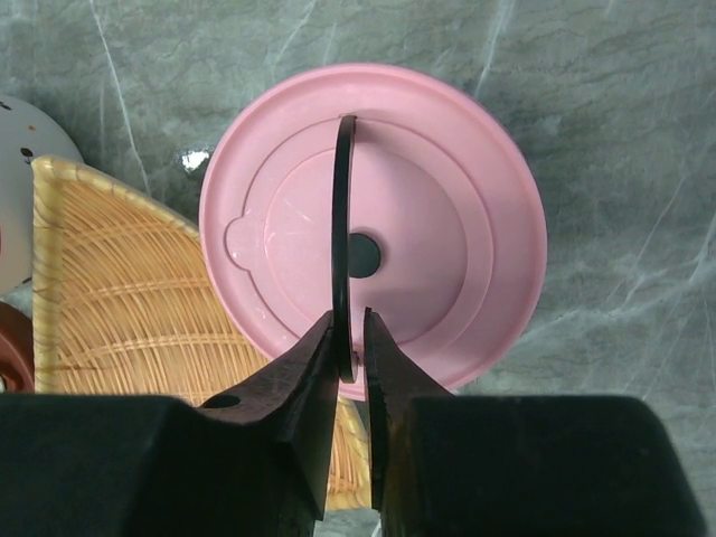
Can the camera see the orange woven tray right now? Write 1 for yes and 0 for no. 1
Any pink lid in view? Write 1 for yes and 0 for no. 1
